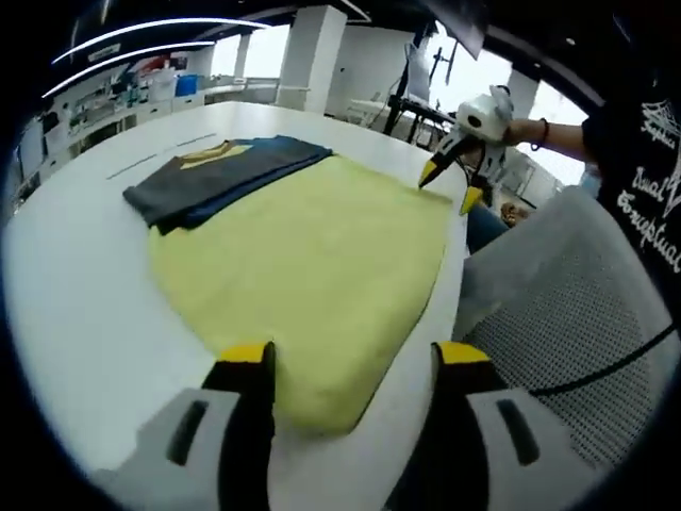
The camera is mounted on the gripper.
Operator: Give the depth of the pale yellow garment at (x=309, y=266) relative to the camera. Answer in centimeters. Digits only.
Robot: 18.7
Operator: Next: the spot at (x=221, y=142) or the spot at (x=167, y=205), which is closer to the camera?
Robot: spot at (x=167, y=205)
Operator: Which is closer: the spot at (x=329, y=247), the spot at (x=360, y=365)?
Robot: spot at (x=360, y=365)
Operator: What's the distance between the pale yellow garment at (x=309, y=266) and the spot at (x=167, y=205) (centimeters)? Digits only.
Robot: 18.6
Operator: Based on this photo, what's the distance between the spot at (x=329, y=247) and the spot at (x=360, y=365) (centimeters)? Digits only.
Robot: 11.2
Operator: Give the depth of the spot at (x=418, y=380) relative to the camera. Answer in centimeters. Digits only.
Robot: 13.3
